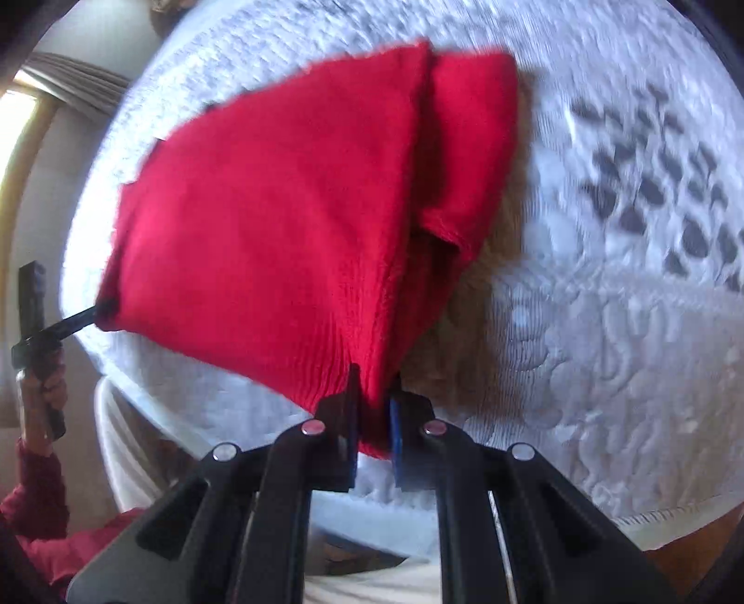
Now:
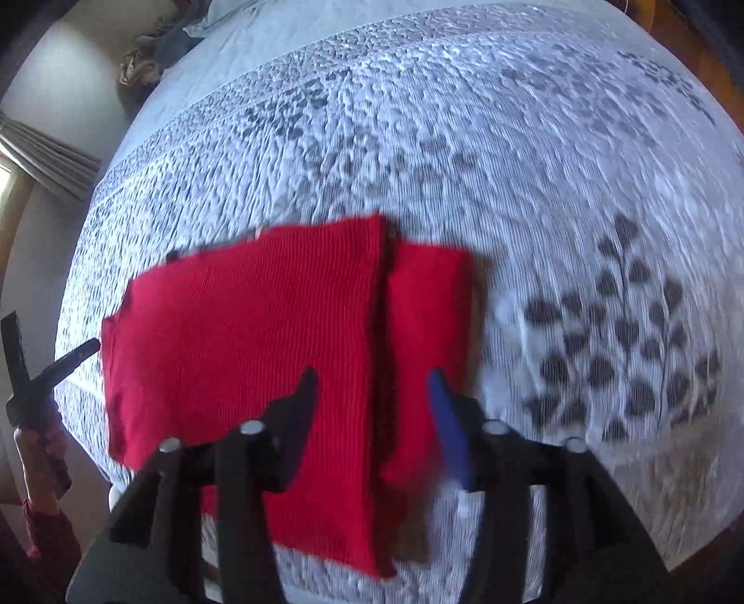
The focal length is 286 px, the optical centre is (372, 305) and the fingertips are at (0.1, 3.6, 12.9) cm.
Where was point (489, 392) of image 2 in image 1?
[543, 168]
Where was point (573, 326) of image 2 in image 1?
[618, 136]
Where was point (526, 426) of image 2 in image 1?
[585, 212]
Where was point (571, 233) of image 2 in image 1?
[606, 75]
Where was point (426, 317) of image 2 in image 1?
[474, 95]
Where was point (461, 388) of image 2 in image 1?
[514, 153]
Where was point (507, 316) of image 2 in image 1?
[553, 110]
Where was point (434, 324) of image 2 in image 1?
[482, 103]
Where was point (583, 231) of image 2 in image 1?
[617, 78]
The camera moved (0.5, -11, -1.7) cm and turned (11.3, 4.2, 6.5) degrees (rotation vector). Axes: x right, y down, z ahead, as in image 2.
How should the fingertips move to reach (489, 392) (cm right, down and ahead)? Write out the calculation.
In image 1: (543, 168)
Lens distortion: too large to triangulate
Estimated depth ≈ 15.7 cm
Right of the camera ≈ 7.1 cm
Down from the camera ≈ 5.3 cm
Offset = (right, down, depth) - fingertips = (7.1, 5.3, 15.7) - (0.1, 3.6, 12.9) = (7.0, 1.7, 2.8) cm
Is that point where the fingertips would close? no
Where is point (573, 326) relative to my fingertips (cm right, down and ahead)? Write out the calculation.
In image 1: (618, 136)
Lens distortion: too large to triangulate
Estimated depth ≈ 14.7 cm
Right of the camera ≈ 12.6 cm
Down from the camera ≈ 1.3 cm
Offset = (right, down, depth) - fingertips = (12.6, 1.3, 14.7) - (0.1, 3.6, 12.9) = (12.5, -2.3, 1.8) cm
Is that point where the fingertips would close? no
